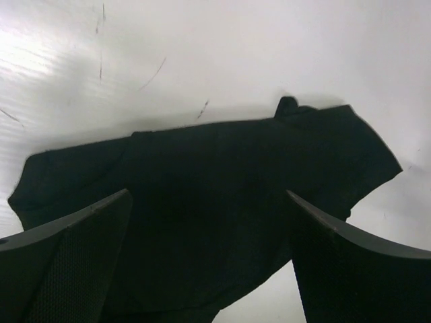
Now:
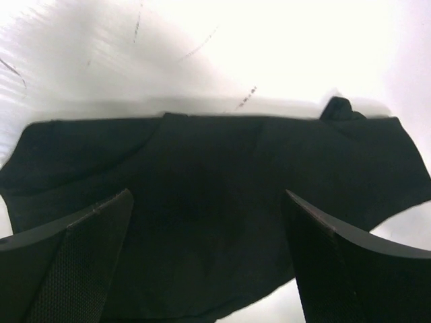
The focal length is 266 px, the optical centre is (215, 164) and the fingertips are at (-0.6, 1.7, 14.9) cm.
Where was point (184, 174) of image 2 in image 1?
[158, 179]
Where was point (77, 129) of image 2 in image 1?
[65, 154]
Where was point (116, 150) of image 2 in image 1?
[98, 166]
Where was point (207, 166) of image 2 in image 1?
[178, 170]
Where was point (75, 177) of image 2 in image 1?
[69, 191]
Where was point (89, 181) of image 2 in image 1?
[81, 193]
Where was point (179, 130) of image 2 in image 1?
[148, 144]
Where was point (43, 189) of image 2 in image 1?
[46, 204]
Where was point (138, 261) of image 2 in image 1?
[134, 258]
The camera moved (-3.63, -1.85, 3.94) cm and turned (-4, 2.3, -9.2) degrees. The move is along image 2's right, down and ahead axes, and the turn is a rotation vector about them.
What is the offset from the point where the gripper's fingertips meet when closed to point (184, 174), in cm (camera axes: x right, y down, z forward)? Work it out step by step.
In image 1: (158, 179)
Lens distortion: small
Without the rotation = (158, 179) rotated by (4, -2.3, 9.2) degrees = (147, 150)
Disparity in x = 147 - 184 = -37 px
Pixels from centre = 147 - 215 = -68 px
Depth = (focal length · move right - pixels from centre · move ahead) / disparity = (266 · (-3.63) - (-68) · 3.94) / (-37) = (-965.58 - (-267.92)) / (-37) = -697.66 / (-37) = 18.9 cm
Right of the camera = (x - centre x) · depth / focal length = (184 - 215) · 18.9 / 266 = -2.2 cm
Down from the camera = (y - centre y) · depth / focal length = (174 - 164) · 18.9 / 266 = 0.7 cm
Offset = (right, down, depth) - fingertips = (-2.2, 0.7, 18.9) - (-0.6, 1.7, 14.9) = (-1.6, -1.0, 4.0) cm
Would the fingertips close on that exact spot? no
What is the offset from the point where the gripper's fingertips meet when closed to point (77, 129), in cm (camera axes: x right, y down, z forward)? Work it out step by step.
In image 1: (65, 154)
Lens distortion: small
Without the rotation = (65, 154) rotated by (4, -2.3, 9.2) degrees = (54, 109)
Disparity in x = 54 - 77 = -23 px
Pixels from centre = 54 - 215 = -161 px
Depth = (focal length · move right - pixels from centre · move ahead) / disparity = (266 · (-3.63) - (-161) · 3.94) / (-23) = (-965.58 - (-634.34)) / (-23) = -331.24 / (-23) = 14.4 cm
Right of the camera = (x - centre x) · depth / focal length = (77 - 215) · 14.4 / 266 = -7.5 cm
Down from the camera = (y - centre y) · depth / focal length = (129 - 164) · 14.4 / 266 = -1.9 cm
Offset = (right, down, depth) - fingertips = (-7.5, -1.9, 14.4) - (-0.6, 1.7, 14.9) = (-6.9, -3.6, -0.5) cm
Would the fingertips close on that exact spot? no
